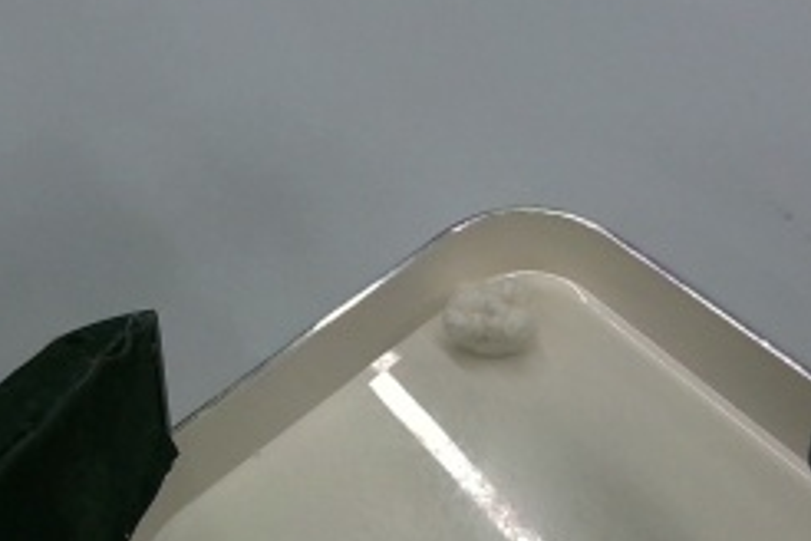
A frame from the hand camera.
What's the grasp width for the small cotton ball seen at (489, 321) in cm?
2
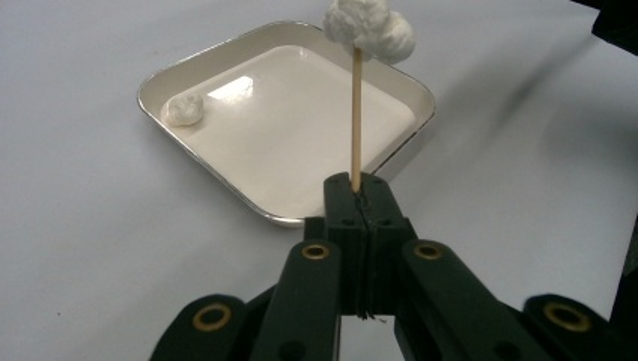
What's the grasp width for the white cotton wad seen at (187, 104) in cm?
2
